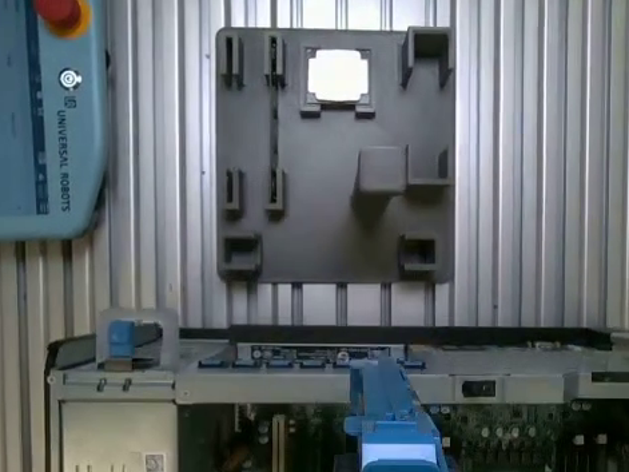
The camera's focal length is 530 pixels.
### Moving sideways, through which edge could the red stop button at (58, 4) leave the frame only after the longer trip: left or right?
right

### To push the red stop button at (58, 4) off the nearer of the photo's left and right edges, which side of it do I poke, left or right?
right

